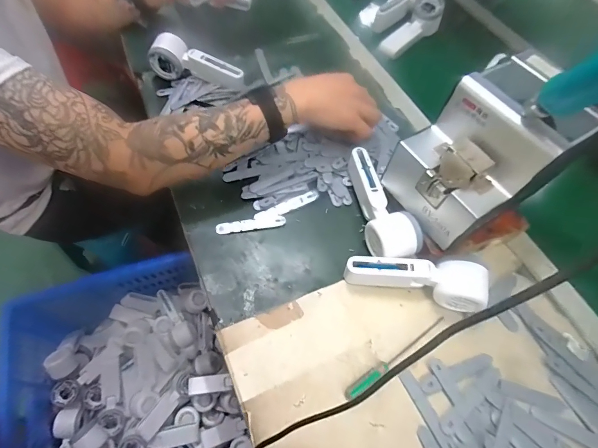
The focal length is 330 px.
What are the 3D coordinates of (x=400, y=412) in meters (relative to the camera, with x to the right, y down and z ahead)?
(0.109, 0.203, 0.354)

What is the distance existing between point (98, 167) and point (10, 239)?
0.99 meters

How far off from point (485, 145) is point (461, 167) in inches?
1.68

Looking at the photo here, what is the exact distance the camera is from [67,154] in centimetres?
35.0

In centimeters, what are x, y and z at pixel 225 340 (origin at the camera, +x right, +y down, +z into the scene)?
(-8.4, 13.3, 37.4)

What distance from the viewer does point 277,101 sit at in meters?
0.41

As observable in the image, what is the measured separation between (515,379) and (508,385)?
1.7 cm

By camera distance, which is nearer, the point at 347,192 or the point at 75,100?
the point at 75,100

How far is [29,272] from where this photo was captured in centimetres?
107.4

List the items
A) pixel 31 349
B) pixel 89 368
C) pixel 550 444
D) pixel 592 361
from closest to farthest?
pixel 550 444, pixel 592 361, pixel 31 349, pixel 89 368

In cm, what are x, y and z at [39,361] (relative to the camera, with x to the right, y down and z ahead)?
(-55.3, 29.3, 68.9)

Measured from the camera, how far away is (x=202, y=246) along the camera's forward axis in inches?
16.88

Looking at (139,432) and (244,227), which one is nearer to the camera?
(244,227)

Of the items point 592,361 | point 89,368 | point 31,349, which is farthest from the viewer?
point 89,368

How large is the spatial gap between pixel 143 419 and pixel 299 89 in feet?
2.39

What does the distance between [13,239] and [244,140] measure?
1.08 metres

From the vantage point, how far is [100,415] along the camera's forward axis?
2.380 ft

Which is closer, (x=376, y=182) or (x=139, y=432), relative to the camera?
(x=376, y=182)

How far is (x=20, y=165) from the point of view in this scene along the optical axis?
50.1 centimetres

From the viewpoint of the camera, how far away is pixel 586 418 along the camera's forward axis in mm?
358

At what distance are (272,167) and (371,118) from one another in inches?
6.25

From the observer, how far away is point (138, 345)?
2.596 feet

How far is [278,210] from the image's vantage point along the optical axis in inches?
18.27
